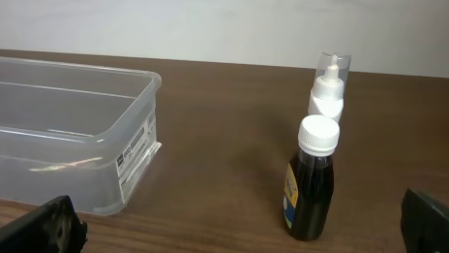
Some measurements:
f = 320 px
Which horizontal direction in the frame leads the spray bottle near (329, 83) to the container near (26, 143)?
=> left
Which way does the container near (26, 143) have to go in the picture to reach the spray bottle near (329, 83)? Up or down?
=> up
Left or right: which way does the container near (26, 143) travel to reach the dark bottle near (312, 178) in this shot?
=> right
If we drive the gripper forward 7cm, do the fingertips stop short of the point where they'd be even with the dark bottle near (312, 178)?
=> Yep
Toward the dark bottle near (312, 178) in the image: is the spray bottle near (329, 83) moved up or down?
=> down
